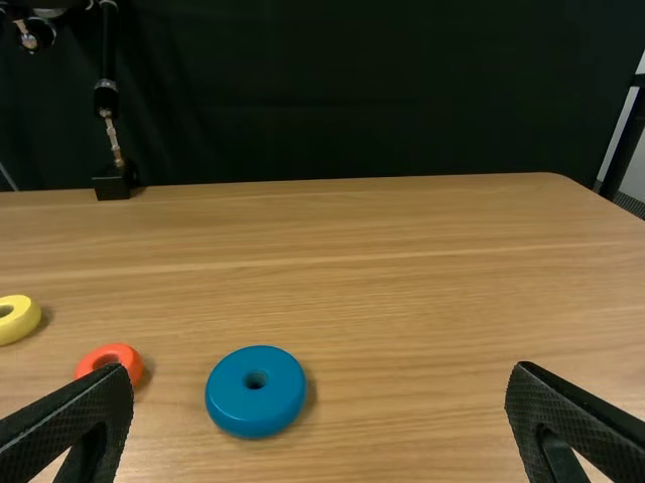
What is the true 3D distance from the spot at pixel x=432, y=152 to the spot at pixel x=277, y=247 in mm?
420mm
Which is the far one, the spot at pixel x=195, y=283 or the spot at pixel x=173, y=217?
The spot at pixel x=173, y=217
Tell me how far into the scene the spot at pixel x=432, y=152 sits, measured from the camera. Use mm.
726mm
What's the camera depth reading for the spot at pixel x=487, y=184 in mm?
603mm
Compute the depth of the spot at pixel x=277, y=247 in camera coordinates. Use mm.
445mm
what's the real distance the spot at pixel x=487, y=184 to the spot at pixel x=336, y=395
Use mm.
460mm
